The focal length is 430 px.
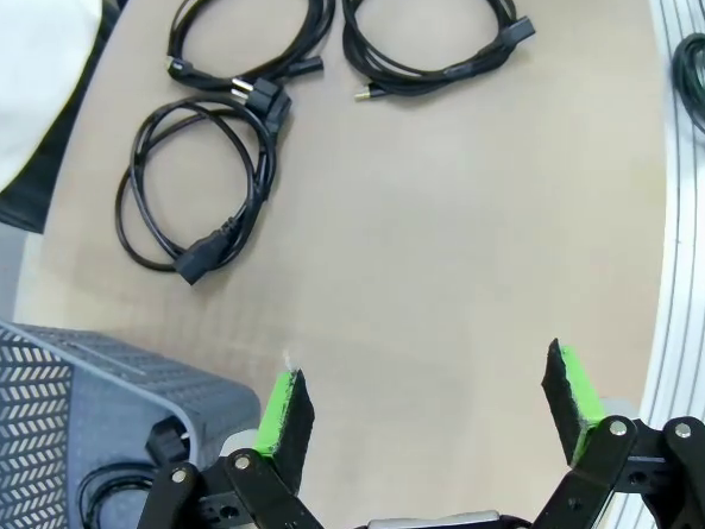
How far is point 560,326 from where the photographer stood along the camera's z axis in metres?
0.30

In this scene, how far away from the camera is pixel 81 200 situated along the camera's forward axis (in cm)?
38.2

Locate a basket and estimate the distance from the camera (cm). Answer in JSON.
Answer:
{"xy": [51, 372], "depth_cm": 32.5}

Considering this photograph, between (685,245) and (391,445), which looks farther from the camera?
(685,245)

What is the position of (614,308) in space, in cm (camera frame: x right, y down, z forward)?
(20.8, 3.4, 29.9)

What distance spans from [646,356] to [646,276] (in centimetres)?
6.6

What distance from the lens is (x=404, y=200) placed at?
333 mm

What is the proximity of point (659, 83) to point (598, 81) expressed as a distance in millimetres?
71

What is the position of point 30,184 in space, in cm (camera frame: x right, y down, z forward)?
(-37.5, -9.4, 39.7)

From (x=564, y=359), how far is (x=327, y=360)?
22.4 centimetres

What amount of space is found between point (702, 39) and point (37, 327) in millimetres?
850

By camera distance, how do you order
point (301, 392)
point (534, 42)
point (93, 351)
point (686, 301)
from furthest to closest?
point (686, 301) → point (534, 42) → point (93, 351) → point (301, 392)

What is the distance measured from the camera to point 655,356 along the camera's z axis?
404 mm

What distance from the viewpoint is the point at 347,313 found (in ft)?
1.08

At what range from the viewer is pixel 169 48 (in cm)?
37.2

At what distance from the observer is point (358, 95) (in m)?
0.35

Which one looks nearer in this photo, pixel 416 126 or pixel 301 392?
pixel 301 392

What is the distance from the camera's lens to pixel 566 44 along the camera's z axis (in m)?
0.33
